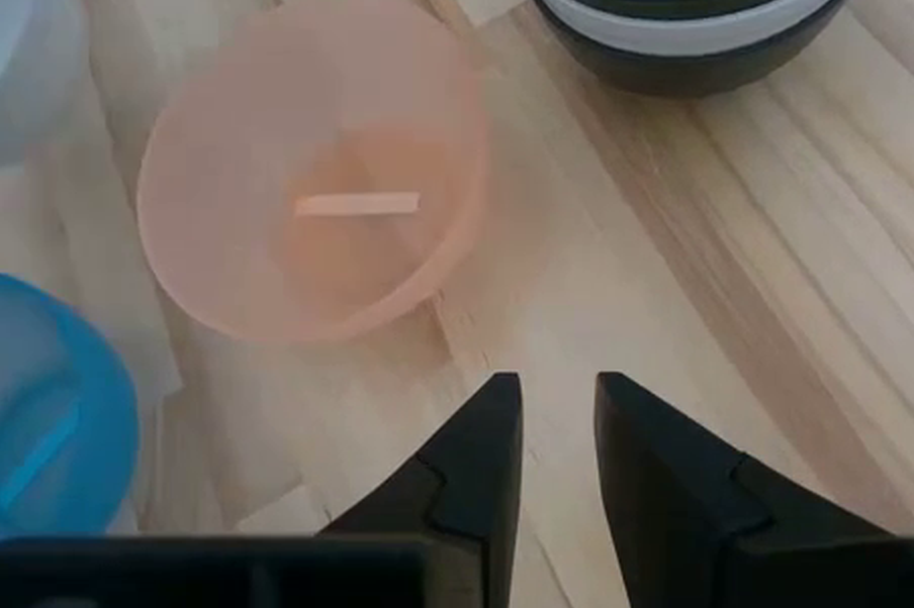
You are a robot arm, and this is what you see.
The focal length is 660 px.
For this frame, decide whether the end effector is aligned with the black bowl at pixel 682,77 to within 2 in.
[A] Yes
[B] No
B
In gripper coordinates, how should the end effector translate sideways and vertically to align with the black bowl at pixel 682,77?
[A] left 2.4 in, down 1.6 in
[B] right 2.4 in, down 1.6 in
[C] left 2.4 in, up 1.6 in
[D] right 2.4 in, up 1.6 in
D
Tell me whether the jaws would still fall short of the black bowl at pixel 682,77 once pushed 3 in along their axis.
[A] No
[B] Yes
B
